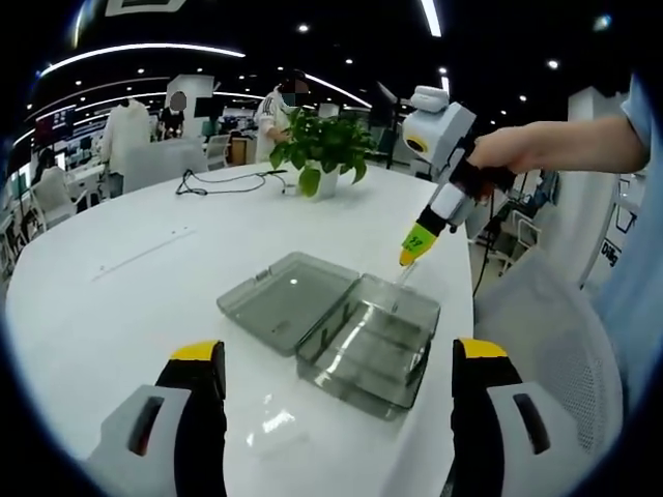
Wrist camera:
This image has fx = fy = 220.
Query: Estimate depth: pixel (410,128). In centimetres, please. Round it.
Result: approx. 20 cm
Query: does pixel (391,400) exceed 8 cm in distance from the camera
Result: yes
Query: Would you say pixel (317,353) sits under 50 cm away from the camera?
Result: yes
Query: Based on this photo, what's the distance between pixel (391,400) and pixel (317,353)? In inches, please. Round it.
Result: approx. 4 in
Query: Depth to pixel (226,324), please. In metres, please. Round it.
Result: approx. 0.23 m
